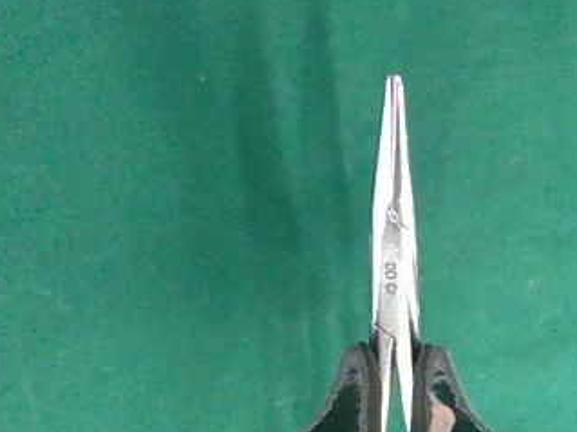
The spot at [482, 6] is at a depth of 5.5 inches.
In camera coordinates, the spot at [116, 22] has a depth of 5.4 inches.
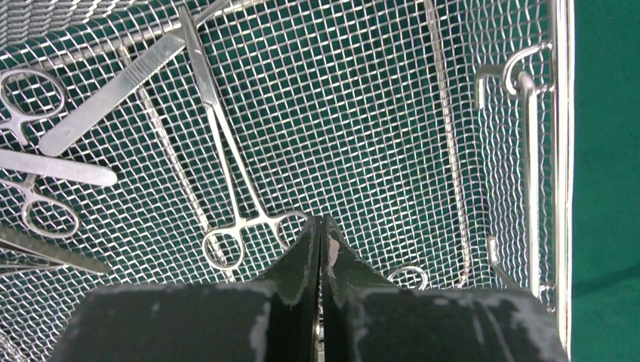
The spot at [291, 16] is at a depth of 6.1 inches.
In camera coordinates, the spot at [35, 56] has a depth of 6.0 inches.
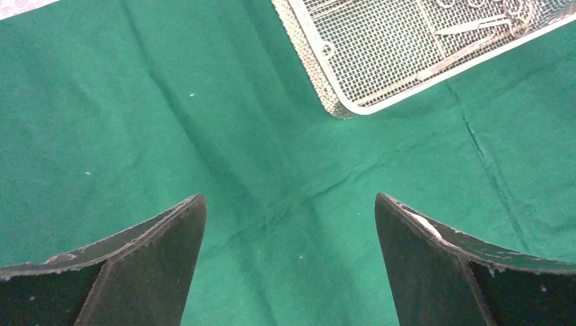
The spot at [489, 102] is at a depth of 14.5 inches.
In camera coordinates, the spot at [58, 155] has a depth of 11.6 inches.
